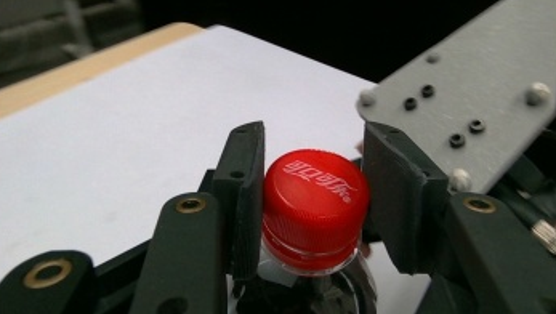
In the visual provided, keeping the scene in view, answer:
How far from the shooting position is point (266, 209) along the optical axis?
9.6 centimetres

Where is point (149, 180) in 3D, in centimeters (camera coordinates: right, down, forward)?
(-13.1, 2.4, 36.1)

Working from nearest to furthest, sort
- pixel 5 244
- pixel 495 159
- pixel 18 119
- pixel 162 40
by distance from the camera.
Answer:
pixel 495 159 → pixel 5 244 → pixel 18 119 → pixel 162 40

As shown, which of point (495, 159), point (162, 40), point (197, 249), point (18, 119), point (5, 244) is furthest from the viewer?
point (162, 40)

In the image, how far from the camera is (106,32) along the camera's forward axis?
1.93 m

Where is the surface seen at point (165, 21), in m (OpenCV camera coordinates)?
(-0.469, -0.568, 1.457)

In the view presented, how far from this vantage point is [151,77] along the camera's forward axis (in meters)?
0.50

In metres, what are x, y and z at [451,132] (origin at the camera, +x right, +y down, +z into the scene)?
(0.058, -0.008, 0.114)

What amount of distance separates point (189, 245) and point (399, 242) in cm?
5.4

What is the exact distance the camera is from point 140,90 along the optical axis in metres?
0.47

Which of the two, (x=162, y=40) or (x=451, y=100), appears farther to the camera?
(x=162, y=40)

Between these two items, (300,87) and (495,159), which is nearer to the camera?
(495,159)

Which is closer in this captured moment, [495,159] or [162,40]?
[495,159]

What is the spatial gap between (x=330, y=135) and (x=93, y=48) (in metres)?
1.77

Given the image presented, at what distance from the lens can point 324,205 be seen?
3.63 inches

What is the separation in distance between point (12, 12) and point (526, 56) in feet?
5.86

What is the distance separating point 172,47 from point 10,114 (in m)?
0.24

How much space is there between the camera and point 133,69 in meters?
0.51

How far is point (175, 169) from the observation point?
37.4 centimetres

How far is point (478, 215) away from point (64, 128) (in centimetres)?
44.6

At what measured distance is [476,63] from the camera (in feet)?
0.41

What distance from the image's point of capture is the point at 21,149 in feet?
1.25

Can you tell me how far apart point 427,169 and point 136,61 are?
0.53 metres
